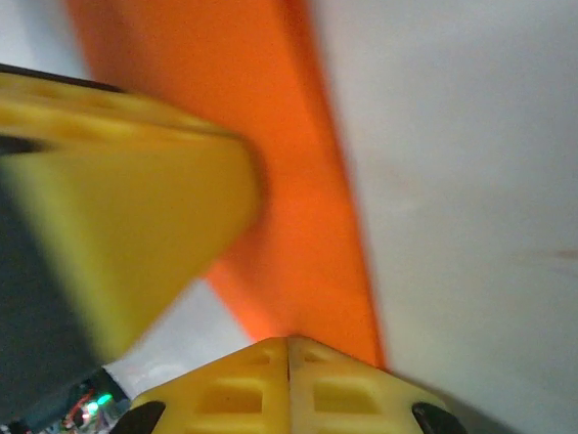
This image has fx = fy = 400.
From the lens, point (362,327) is about 7.5 cm away.
From the lens, point (249,177) is about 7.7 cm away.
From the lens, point (402,388) is about 6.8 cm away.
From the lens, point (28,139) is about 5.3 cm away.
From the lens, point (293,306) is about 8.8 cm away.
From the lens, point (51,330) is about 6.0 cm away.
